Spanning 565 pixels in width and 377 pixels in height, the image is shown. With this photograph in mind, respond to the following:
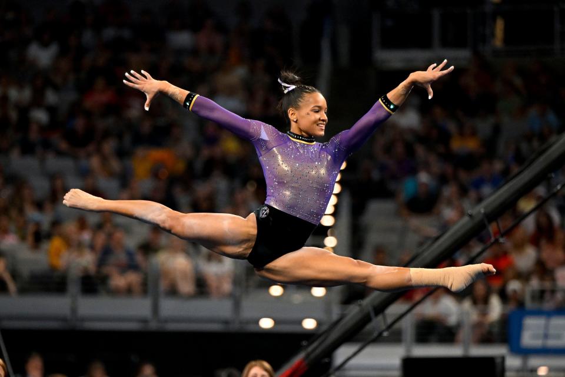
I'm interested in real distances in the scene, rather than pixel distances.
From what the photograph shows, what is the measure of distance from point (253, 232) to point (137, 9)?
2228 cm

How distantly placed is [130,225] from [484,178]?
4206 mm

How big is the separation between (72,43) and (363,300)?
599 inches

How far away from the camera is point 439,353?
18109 mm

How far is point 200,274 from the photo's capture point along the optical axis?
776 inches

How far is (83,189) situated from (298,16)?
10.8 m

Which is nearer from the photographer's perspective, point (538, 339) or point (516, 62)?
point (538, 339)

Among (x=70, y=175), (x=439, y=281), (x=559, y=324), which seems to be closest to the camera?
(x=439, y=281)

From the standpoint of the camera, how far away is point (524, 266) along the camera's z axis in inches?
769

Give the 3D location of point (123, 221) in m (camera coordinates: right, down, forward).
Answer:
(-1.88, 0.39, 22.11)

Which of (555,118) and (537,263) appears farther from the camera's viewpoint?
(555,118)

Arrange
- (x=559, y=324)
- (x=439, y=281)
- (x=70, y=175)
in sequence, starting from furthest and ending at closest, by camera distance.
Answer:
(x=70, y=175) → (x=559, y=324) → (x=439, y=281)

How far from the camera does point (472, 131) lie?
23828 mm

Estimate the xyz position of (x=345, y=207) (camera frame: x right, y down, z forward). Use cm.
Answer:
(72, 21, 2161)

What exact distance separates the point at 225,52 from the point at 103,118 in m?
3.08

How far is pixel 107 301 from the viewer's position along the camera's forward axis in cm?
1967

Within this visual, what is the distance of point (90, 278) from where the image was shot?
19.8 metres

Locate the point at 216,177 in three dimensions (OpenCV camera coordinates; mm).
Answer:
(-801, -133, 22875)

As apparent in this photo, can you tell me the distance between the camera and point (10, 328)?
19.9 meters

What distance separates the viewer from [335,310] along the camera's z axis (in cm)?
1892

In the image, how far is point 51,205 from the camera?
72.0ft

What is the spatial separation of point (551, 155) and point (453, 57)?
1446cm

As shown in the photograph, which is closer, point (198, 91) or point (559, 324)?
point (559, 324)
